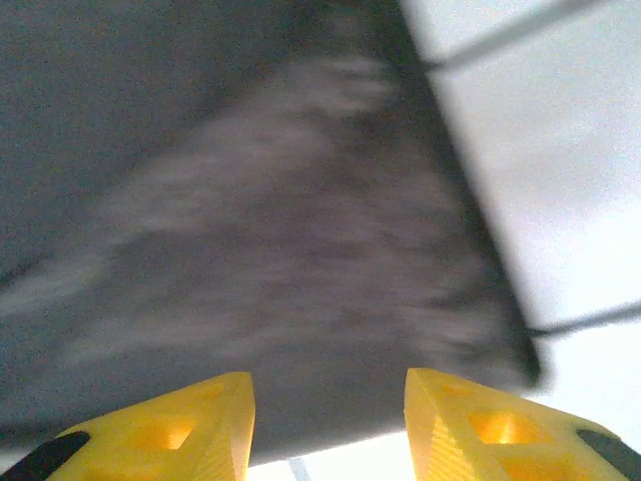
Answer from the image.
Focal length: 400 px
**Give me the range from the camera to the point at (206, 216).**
16.4 cm.

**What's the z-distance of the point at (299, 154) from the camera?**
14.9 cm.

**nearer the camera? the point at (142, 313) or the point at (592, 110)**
The point at (592, 110).

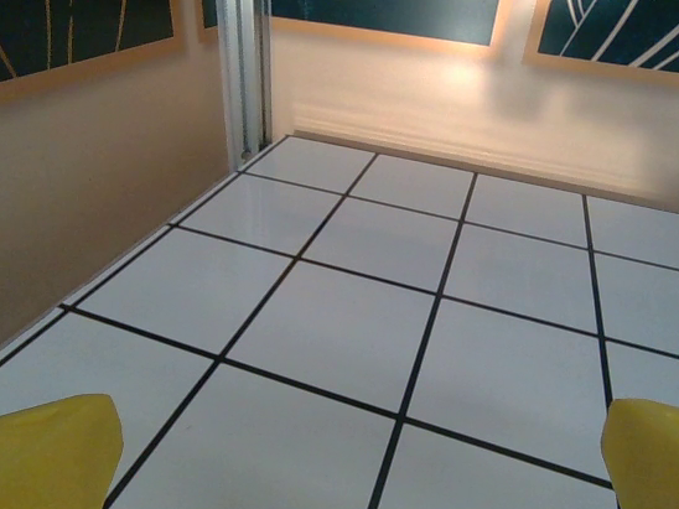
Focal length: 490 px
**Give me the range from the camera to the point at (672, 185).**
42.8 cm.

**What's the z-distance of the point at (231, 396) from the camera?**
24.3 cm.

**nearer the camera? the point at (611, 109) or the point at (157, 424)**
The point at (157, 424).

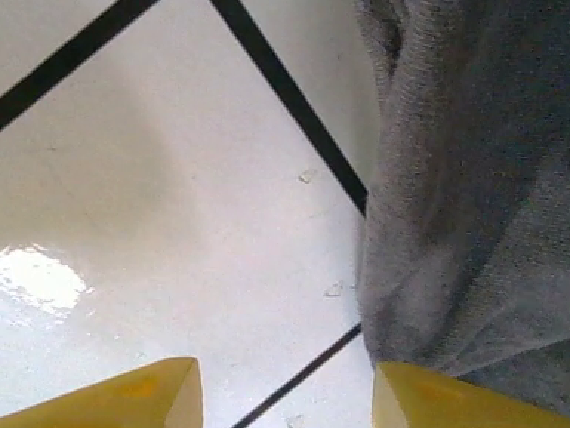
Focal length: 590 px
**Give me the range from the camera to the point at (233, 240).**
11.8 cm.

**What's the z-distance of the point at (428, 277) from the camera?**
13.2 cm.

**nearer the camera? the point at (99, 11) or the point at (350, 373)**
The point at (99, 11).

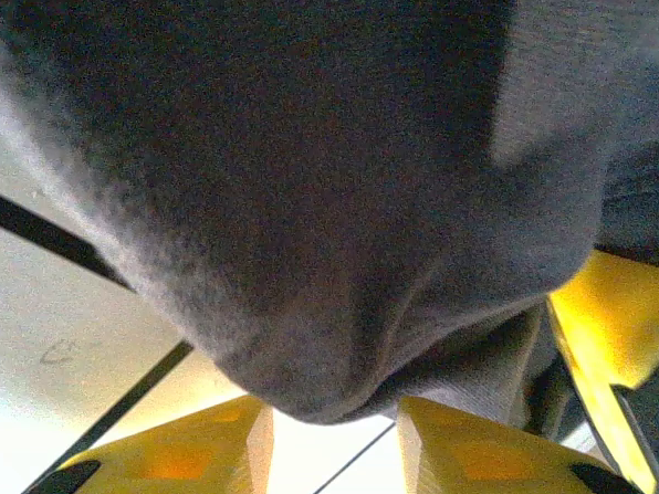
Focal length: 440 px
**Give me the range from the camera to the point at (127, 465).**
6.2 cm.

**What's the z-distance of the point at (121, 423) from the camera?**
8.5 cm.

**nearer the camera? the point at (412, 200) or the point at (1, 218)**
The point at (1, 218).

